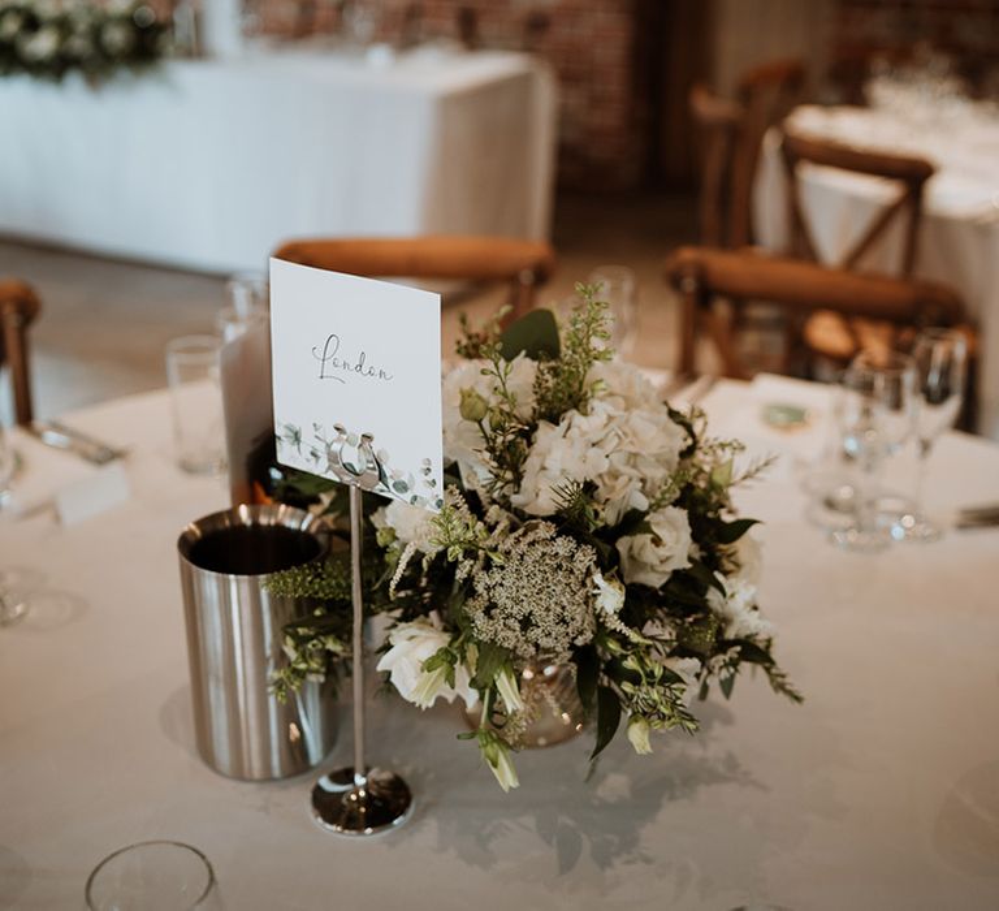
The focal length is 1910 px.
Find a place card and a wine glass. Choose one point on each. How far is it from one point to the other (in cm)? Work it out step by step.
Place card: at (357, 381), depth: about 112.3 cm
Wine glass: at (932, 413), depth: about 162.7 cm
Gap in the image plane: about 45.3 cm
Depth gap = 162.7 - 112.3 = 50.4 cm
Distance = sqrt(gap in the image plane^2 + depth gap^2) = sqrt(45.3^2 + 50.4^2) = 67.8 cm
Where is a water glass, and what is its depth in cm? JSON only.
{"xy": [872, 437], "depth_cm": 158.5}
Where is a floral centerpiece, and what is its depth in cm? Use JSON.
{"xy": [566, 548], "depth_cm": 113.5}
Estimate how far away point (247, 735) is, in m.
1.24
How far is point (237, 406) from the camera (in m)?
1.30
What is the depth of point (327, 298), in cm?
111.9
